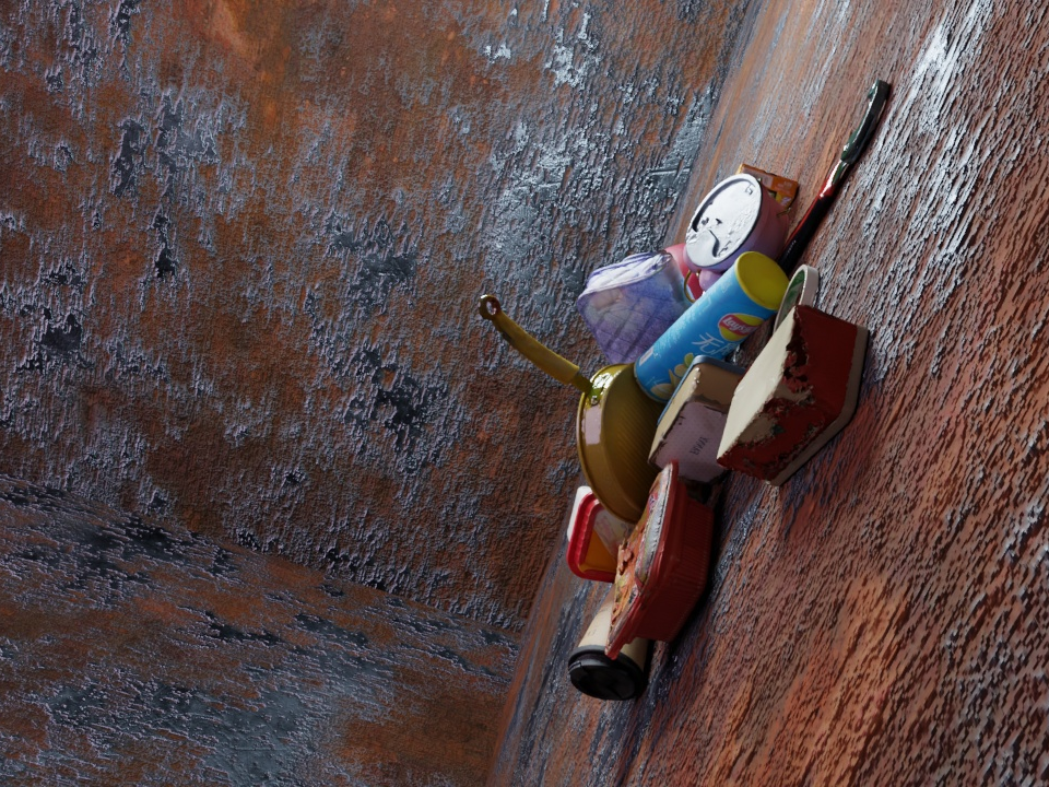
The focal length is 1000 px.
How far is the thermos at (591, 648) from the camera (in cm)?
119.5
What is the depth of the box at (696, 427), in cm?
105.2
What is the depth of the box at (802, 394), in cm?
80.4
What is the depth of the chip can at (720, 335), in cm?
111.8
